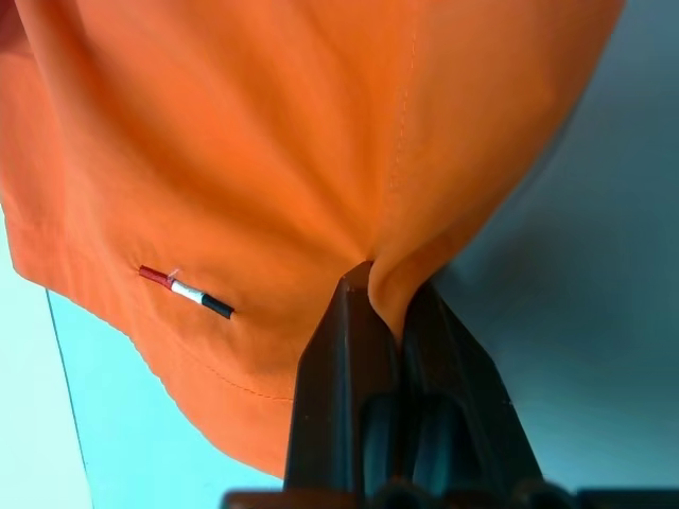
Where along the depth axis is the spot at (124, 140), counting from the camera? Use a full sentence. The spot at (124, 140) appears at a camera distance of 132 millimeters.
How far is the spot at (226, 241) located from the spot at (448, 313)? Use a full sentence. The Euclidean distance from the spot at (226, 241) to the spot at (448, 313) measures 68 millimeters.
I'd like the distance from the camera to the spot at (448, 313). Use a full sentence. Looking through the camera, the spot at (448, 313) is about 69 millimeters away.
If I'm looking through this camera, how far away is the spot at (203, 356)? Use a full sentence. Along the camera's viewing axis, the spot at (203, 356) is 134 millimeters out.
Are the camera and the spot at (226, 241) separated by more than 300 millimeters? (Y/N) N
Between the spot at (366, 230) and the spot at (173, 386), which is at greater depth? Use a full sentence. Of the spot at (366, 230) and the spot at (173, 386), the more distant from the viewpoint is the spot at (173, 386).
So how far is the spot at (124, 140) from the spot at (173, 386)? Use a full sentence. A straight line from the spot at (124, 140) to the spot at (173, 386) would be 89 millimeters long.
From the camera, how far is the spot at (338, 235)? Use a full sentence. Measured from the camera, the spot at (338, 235) is 94 millimeters away.
